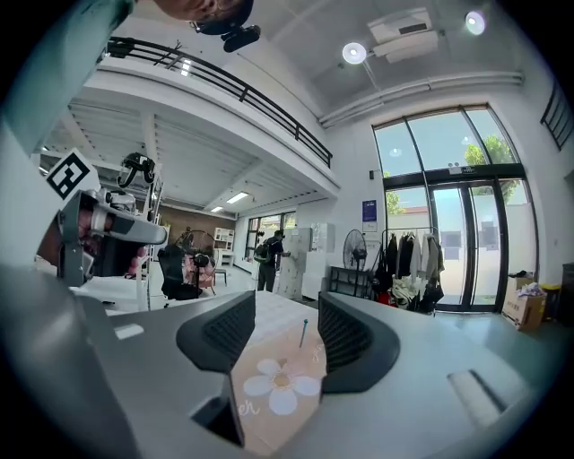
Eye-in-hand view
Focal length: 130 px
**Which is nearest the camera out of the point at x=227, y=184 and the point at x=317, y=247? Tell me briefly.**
Closer: the point at x=317, y=247

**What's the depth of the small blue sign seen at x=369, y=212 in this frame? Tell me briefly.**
Close to 255cm.

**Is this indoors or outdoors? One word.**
Indoors

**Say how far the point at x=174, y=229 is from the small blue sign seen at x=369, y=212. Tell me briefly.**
That's roughly 672cm.

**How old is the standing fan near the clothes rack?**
I can't tell the fan's age from the photo.

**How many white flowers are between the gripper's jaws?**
There is one white flower between the jaws.

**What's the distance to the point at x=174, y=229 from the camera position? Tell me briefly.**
456cm.

